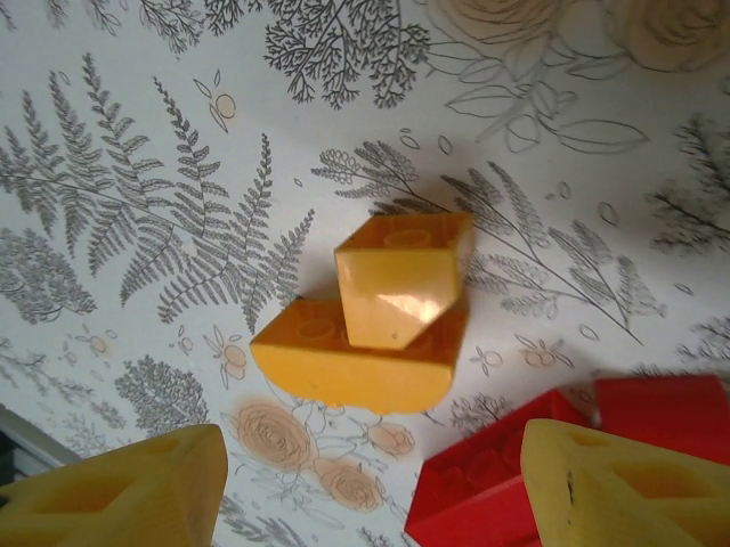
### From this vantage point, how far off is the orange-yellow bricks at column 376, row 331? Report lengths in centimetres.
I'd estimate 12.0 cm.

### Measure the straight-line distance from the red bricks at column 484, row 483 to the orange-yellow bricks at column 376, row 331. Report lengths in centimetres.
Close to 6.2 cm.

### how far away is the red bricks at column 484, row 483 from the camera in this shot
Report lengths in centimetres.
Estimated at 13.7 cm.

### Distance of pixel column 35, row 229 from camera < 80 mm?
No.

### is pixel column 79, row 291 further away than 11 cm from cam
Yes.

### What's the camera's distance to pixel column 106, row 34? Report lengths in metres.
Roughly 0.147 m from the viewpoint.

